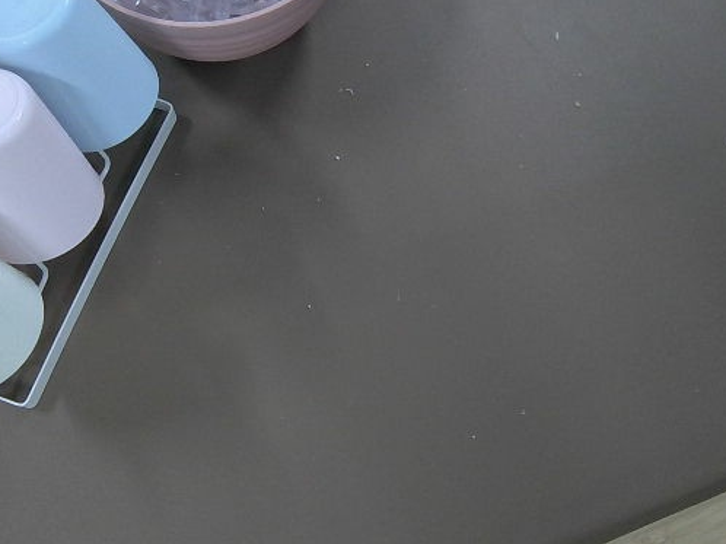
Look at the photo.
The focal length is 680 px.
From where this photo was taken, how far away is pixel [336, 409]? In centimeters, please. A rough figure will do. about 44 centimeters
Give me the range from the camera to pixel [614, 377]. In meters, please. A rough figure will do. about 0.45 meters
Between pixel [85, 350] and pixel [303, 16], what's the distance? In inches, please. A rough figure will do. about 11 inches
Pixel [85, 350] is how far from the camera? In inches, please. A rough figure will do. about 17 inches
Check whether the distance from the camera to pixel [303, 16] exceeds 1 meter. no
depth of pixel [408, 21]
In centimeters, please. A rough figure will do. about 53 centimeters
